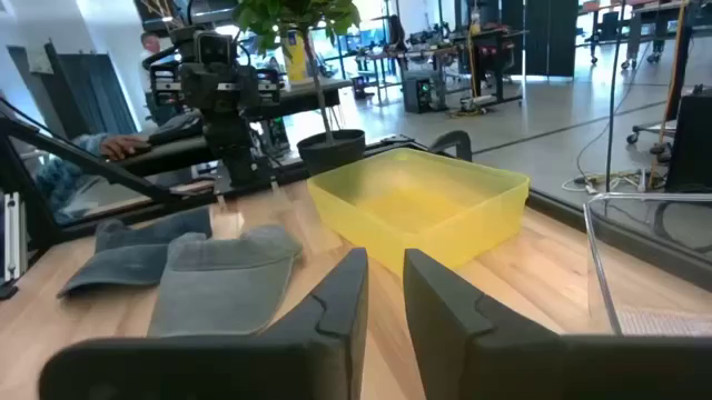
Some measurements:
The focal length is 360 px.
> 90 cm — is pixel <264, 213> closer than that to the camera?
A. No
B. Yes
B.
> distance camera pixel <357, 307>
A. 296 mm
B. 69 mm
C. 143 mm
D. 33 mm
B.
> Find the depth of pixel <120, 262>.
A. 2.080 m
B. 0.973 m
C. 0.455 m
C.
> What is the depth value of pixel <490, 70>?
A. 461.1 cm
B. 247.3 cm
A.
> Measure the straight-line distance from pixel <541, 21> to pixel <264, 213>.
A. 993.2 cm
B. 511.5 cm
B.
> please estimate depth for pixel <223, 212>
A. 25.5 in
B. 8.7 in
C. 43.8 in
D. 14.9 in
A.
